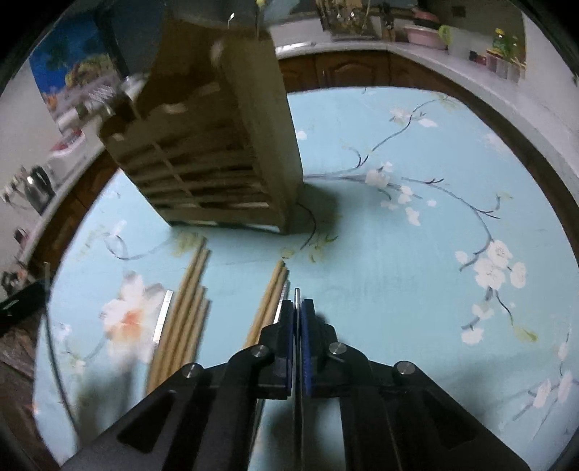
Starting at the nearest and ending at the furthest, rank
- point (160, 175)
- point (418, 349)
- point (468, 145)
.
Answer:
point (418, 349)
point (160, 175)
point (468, 145)

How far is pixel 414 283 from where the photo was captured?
12.5cm

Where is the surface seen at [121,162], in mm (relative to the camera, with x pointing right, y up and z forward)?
(-153, 76, 142)

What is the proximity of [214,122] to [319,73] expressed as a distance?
3.509ft

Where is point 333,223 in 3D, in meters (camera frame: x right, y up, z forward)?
(0.030, 0.019, 0.166)

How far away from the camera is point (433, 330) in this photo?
0.105 m

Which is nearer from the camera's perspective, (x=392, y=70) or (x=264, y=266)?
(x=264, y=266)

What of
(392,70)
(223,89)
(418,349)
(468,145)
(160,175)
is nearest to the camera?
(223,89)

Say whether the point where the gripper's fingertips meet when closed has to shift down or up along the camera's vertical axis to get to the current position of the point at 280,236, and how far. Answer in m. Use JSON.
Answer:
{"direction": "up", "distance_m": 0.046}

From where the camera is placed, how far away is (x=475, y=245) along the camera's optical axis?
12.5cm

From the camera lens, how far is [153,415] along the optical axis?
1.74 inches

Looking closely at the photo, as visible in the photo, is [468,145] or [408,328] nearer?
[408,328]

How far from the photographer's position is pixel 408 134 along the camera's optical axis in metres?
0.217

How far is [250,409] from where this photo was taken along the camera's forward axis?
2.09 inches

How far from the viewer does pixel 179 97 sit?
0.345ft

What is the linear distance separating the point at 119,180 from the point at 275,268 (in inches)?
17.76

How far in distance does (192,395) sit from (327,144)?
25.0cm

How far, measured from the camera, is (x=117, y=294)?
0.582 ft

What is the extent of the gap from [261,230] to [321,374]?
0.420 feet

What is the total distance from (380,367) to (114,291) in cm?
25.2

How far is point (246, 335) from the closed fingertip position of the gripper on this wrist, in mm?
36

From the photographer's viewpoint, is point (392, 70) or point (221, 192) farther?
point (392, 70)

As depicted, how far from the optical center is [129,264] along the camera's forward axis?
0.196 metres

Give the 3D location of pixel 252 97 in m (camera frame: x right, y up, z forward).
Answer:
(-0.022, 0.080, 0.097)

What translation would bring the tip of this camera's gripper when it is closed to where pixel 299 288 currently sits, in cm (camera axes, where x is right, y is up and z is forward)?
(0.2, 1.1, 1.3)

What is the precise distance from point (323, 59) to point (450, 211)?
1.047 metres

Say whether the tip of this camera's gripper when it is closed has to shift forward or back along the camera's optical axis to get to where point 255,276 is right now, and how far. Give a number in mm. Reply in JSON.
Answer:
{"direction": "forward", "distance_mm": 25}
